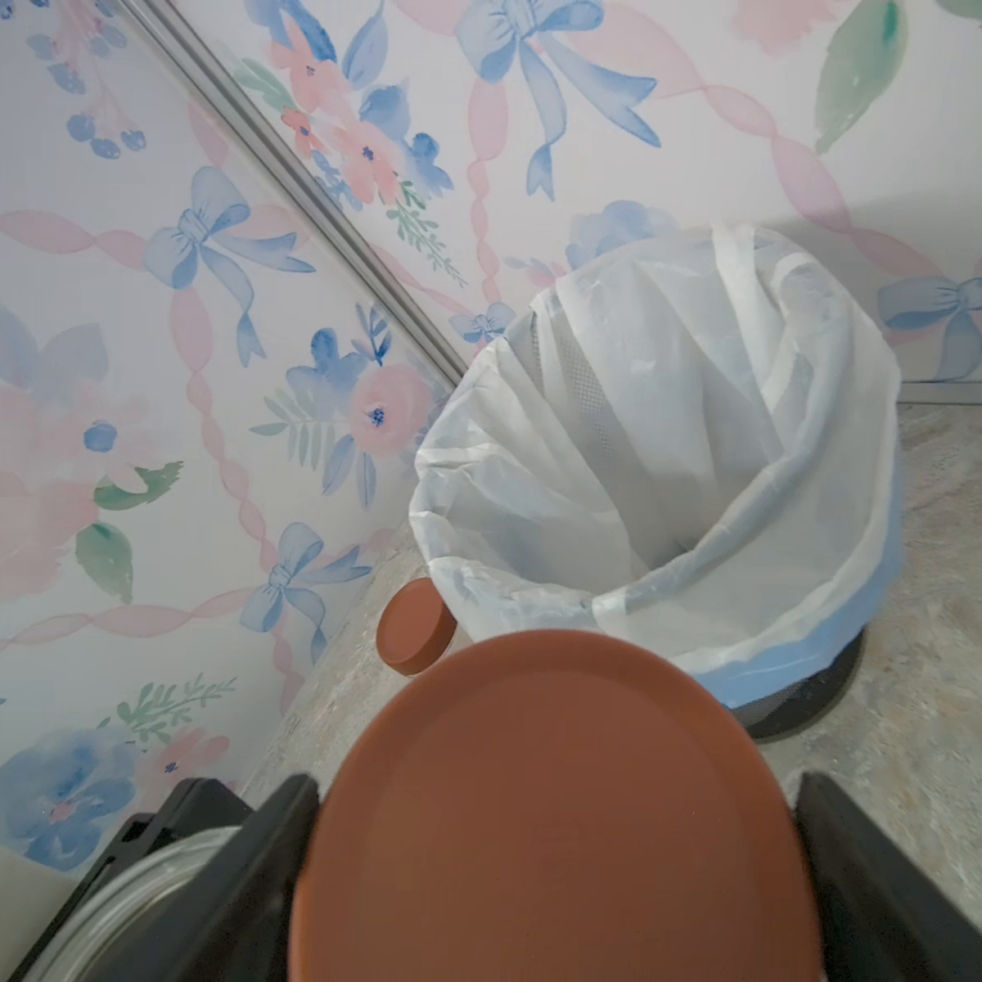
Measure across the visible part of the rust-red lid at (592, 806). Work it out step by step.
Actual size: about 7.3 cm
Edges: (322, 806), (786, 806)
Size in pixels = 786 - 322 = 464 px
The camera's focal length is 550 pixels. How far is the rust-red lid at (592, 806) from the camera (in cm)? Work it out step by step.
Depth = focal length * actual size / size in pixels = 550 * 7.3 / 464 = 8.7 cm
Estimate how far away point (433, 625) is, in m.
0.49
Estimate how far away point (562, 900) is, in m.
0.08
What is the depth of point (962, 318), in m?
0.46
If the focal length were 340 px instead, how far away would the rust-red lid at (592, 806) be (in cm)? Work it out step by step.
Depth = focal length * actual size / size in pixels = 340 * 7.3 / 464 = 5.3 cm
